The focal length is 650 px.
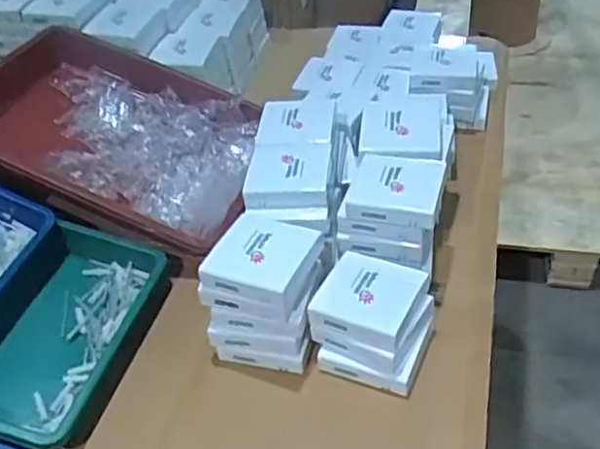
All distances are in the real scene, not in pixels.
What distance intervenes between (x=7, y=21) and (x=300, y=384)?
0.641 m

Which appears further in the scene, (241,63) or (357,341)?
(241,63)

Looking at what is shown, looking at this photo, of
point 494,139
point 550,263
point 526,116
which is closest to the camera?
point 494,139

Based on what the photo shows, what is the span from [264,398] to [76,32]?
1.801 ft

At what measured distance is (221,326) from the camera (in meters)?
0.603

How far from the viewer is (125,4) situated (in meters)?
0.910

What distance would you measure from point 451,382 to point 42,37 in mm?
665

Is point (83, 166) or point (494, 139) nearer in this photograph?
point (83, 166)

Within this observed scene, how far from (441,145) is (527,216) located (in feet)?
3.493

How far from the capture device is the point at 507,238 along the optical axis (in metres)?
1.585

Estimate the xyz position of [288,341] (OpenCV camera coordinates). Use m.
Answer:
(-0.010, 0.106, 0.592)

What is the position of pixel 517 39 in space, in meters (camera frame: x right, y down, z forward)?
(0.833, -0.709, 2.488)

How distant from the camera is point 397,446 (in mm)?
547

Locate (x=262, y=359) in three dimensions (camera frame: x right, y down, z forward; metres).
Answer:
(-0.035, 0.125, 0.611)

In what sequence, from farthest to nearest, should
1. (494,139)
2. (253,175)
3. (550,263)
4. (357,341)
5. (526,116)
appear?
1. (526,116)
2. (550,263)
3. (494,139)
4. (253,175)
5. (357,341)

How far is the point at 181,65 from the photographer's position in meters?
0.857

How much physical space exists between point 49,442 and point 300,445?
0.682ft

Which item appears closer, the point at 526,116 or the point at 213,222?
the point at 213,222

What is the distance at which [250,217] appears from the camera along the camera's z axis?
0.622 metres

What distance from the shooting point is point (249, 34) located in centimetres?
100.4

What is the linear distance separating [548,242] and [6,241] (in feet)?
4.237

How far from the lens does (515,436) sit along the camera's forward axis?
130.2 centimetres

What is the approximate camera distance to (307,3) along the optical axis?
2.219 metres
